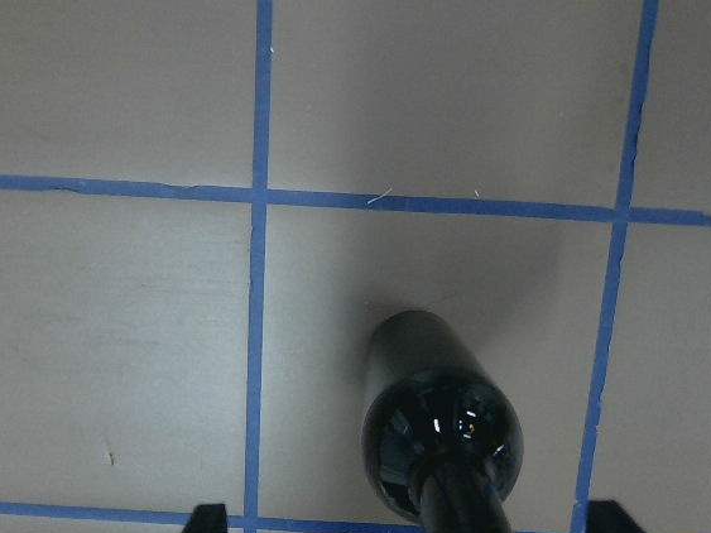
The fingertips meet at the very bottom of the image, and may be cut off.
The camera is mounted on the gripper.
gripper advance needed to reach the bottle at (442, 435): 8 cm
